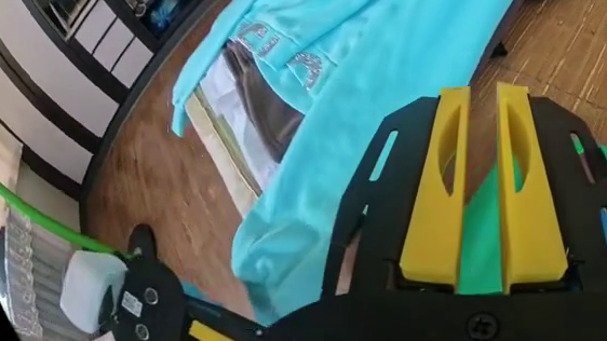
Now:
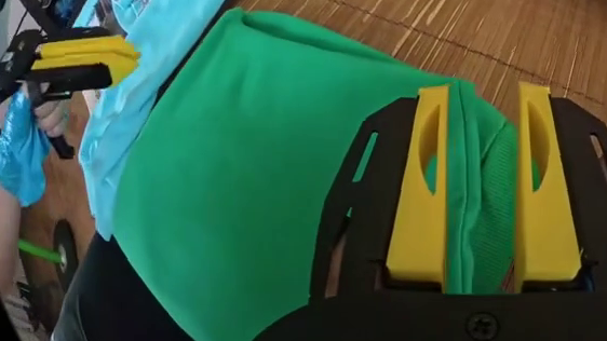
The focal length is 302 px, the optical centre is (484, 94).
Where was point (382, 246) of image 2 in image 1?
on the gripper
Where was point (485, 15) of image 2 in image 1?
out of view
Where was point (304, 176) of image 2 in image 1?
out of view
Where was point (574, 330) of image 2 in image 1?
on the gripper
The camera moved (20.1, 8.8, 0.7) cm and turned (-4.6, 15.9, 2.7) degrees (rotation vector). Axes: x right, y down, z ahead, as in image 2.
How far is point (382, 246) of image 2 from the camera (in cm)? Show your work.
In image 1: it moves with the camera, so can't triangulate
Depth by eye ≈ 6.2 cm
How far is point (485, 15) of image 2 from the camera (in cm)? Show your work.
In image 1: out of view, so can't triangulate
Depth by eye ≈ 29.7 cm
